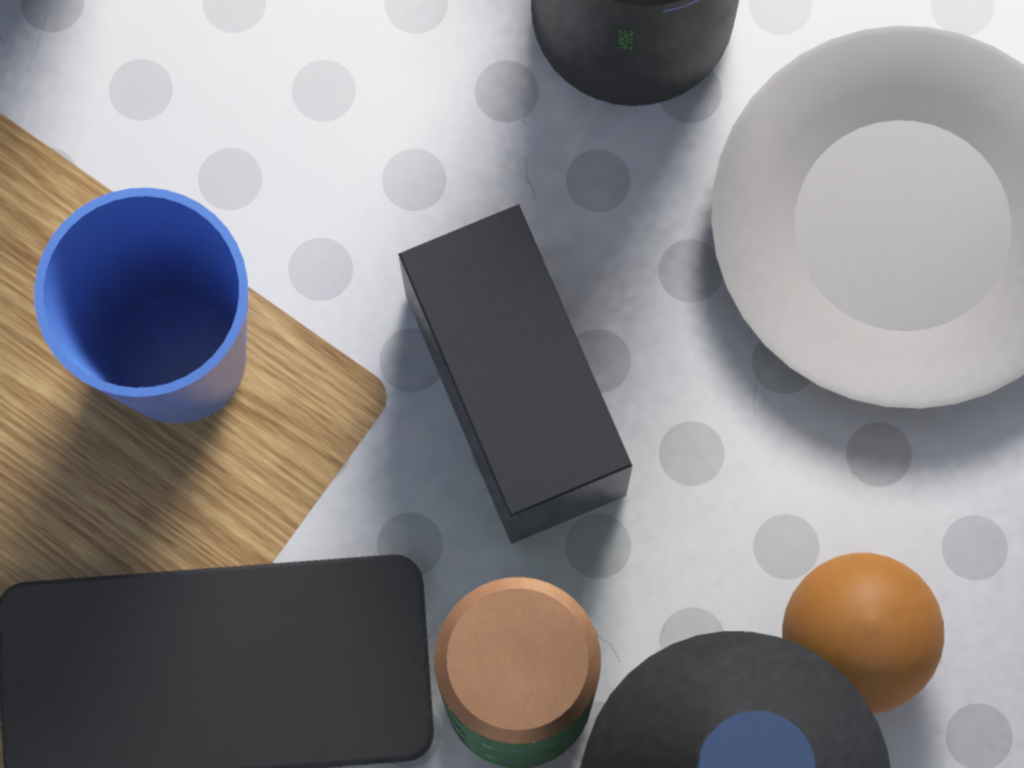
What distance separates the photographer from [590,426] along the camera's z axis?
105.3cm

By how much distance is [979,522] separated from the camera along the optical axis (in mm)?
1118

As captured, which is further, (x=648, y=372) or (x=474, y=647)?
(x=648, y=372)

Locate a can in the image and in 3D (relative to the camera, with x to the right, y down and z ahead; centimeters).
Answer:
(517, 671), at (0.2, 9.1, 97.5)

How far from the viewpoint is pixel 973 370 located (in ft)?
3.649

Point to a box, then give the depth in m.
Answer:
(515, 373), 1.057 m

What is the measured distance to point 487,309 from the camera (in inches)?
41.78

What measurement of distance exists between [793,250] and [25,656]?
1.033 ft

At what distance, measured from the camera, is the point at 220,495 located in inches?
44.14

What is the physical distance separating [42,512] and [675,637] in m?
0.234

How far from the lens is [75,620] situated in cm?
110.5

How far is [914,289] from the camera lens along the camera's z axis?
3.708ft

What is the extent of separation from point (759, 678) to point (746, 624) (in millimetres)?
266

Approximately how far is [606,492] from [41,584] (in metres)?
0.206

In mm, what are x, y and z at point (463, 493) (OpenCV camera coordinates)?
(-18, 40, 1121)

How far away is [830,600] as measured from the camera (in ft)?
3.482

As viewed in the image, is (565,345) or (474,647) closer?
(474,647)

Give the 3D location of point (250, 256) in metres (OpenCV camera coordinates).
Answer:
(-0.096, -0.047, 1.138)

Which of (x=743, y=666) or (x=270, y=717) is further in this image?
(x=270, y=717)
